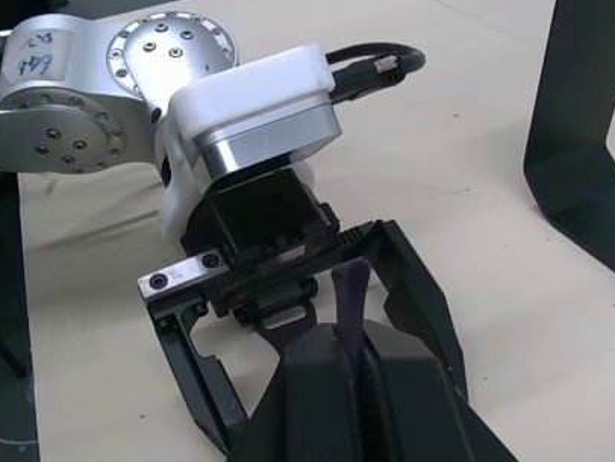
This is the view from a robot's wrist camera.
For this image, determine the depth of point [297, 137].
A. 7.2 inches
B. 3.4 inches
A
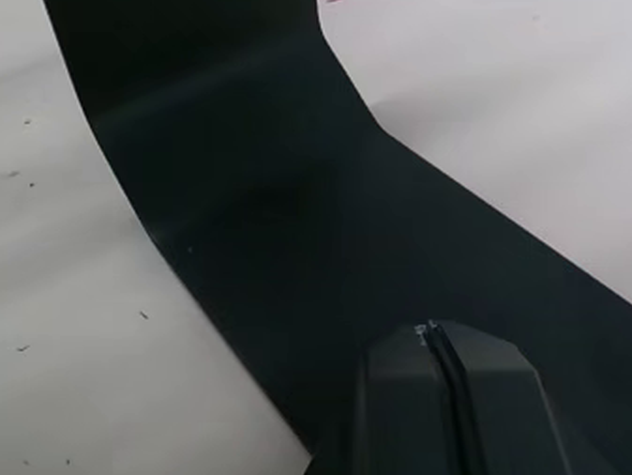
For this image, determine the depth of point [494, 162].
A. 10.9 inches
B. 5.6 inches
B
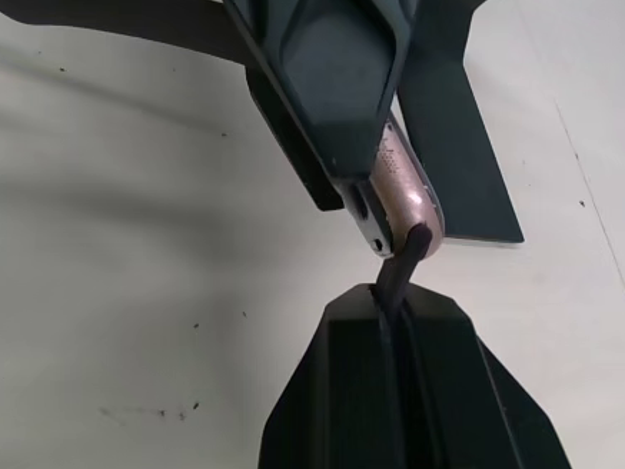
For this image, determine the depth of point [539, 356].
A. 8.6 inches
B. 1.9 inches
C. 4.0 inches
A
